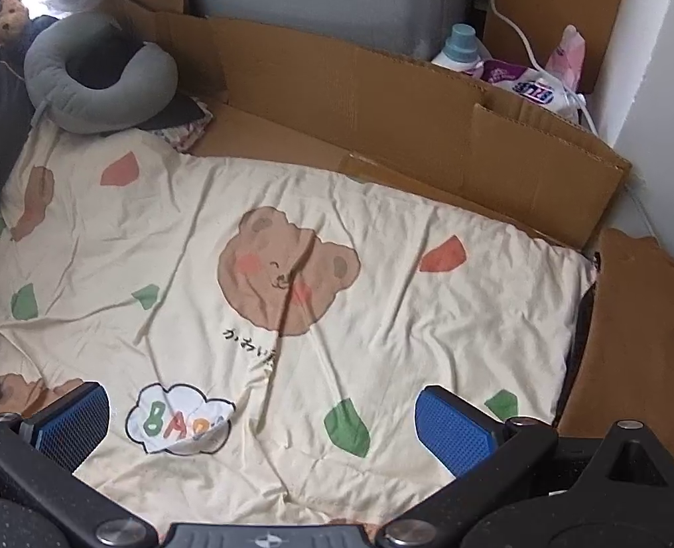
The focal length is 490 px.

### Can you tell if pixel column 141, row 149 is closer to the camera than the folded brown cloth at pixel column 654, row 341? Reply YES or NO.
NO.

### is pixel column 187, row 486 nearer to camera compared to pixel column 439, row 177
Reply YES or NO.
YES.

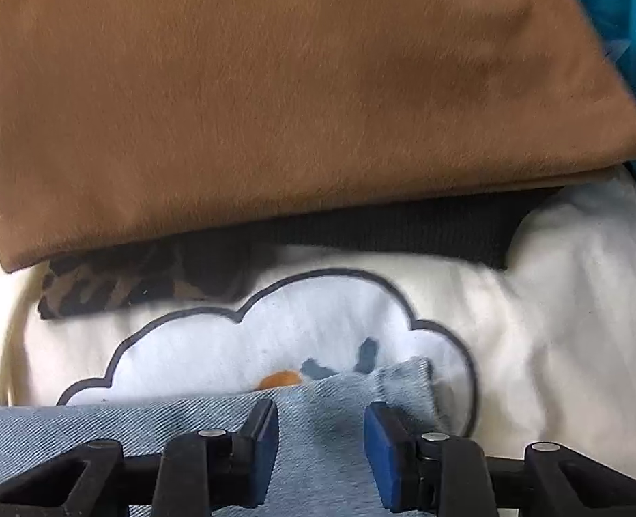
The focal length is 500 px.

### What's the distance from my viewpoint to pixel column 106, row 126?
171 millimetres.

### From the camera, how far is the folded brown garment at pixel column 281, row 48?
175 millimetres.

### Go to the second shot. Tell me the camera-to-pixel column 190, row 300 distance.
201 millimetres.

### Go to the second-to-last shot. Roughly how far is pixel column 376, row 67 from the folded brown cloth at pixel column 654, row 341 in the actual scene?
555 millimetres.

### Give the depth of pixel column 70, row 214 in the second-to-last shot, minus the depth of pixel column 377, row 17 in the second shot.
574 millimetres.

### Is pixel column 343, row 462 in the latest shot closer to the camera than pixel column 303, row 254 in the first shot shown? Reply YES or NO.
YES.

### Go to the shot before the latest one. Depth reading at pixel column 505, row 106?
652 millimetres.

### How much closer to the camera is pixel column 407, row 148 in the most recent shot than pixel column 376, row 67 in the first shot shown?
530 millimetres.

